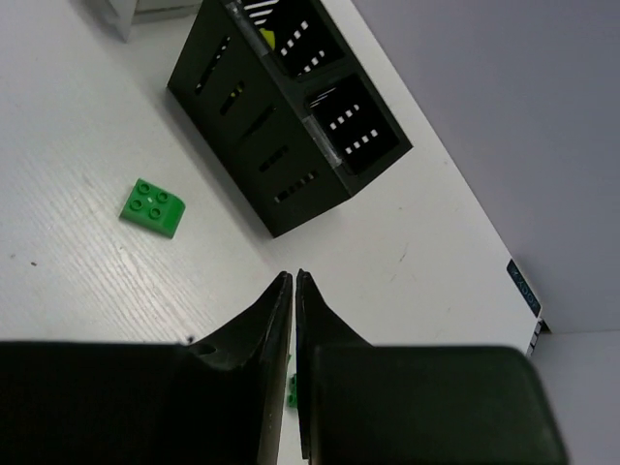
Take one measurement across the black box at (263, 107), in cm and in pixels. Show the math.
Physical size ~ 16.0 cm
Edge pixels: (210, 145), (349, 48)
Size in the image = sqrt((349 - 210)**2 + (145 - 48)**2) = 169 px
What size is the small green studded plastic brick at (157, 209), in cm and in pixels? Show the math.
Physical size ~ 4.6 cm
Edge pixels: (129, 197), (180, 219)
Size in the image = sqrt((180 - 129)**2 + (219 - 197)**2) = 56 px
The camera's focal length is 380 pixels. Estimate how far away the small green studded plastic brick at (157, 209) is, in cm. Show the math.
Depth = focal length * physical size / size in the image = 380 * 4.6 / 56 = 31.2 cm
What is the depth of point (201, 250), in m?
0.353
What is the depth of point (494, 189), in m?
0.617
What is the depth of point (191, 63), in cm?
33.4
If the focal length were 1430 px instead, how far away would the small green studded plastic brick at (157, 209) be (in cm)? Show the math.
Depth = focal length * physical size / size in the image = 1430 * 4.6 / 56 = 117.5 cm
